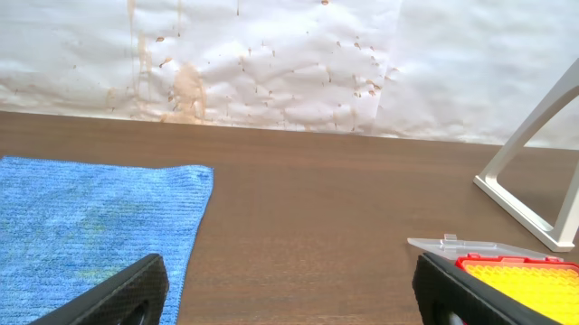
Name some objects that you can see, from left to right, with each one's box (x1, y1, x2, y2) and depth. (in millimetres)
- blue towel: [0, 157, 213, 324], 319 mm
- red yellow plastic box: [455, 254, 579, 324], 255 mm
- white plastic stand: [474, 60, 579, 252], 375 mm

